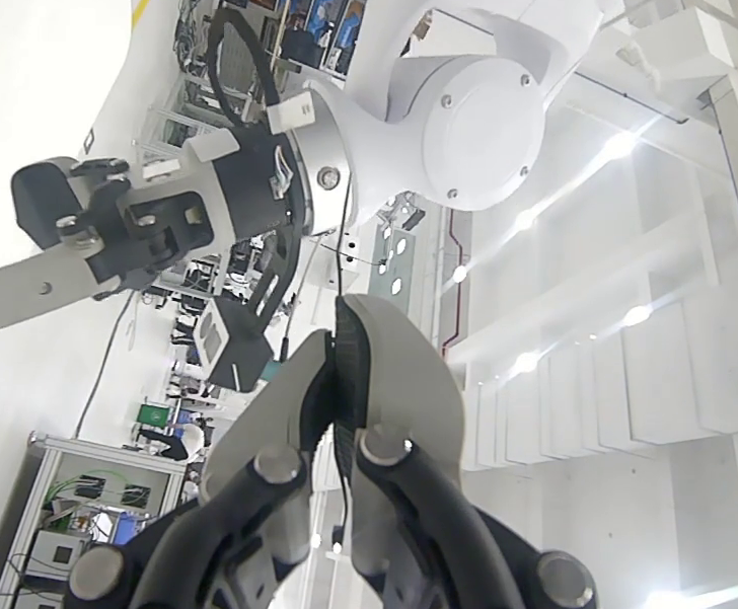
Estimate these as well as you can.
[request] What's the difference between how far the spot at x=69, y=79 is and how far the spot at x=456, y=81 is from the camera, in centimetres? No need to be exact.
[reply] I'd say 31 cm.
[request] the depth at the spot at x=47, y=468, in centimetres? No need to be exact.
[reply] The depth is 281 cm.
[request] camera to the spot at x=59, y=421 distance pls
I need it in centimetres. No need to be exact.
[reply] The camera is 329 cm from the spot at x=59, y=421.
